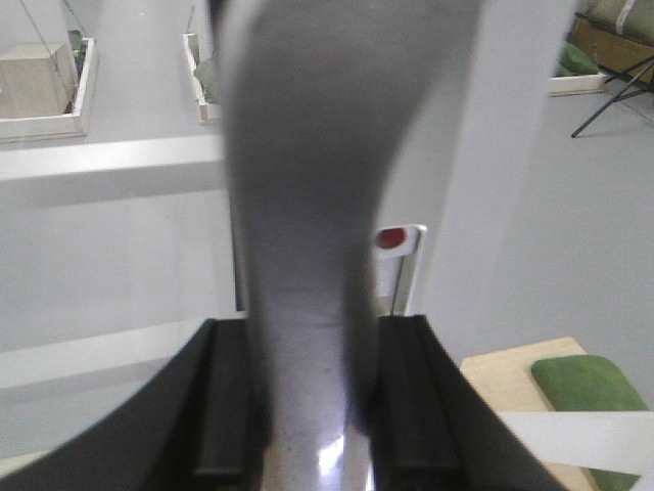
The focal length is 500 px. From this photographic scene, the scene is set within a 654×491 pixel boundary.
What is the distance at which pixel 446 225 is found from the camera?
192mm

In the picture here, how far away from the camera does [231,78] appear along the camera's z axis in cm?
6.1

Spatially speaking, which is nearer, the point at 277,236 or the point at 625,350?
the point at 277,236

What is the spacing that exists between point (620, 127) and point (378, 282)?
2722mm

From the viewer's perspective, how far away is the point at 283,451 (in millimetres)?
101

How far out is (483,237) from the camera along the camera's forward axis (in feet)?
0.66

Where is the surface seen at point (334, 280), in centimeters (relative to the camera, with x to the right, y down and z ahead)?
(0.3, 0.9, 8.1)

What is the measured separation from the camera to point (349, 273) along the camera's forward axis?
80 millimetres

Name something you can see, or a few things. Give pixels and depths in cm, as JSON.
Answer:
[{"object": "curved grey handle", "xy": [308, 205], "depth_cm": 7.2}]

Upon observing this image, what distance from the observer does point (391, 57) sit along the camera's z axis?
0.06 metres

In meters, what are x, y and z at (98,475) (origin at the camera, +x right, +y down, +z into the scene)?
(-0.028, 0.032, 0.064)

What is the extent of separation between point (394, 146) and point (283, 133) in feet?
0.05

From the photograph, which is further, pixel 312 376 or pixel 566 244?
pixel 566 244

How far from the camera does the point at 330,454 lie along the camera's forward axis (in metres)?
0.10

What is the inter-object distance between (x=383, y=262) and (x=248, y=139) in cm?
14.2

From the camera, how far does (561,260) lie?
5.501 feet

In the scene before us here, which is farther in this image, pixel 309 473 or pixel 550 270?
pixel 550 270
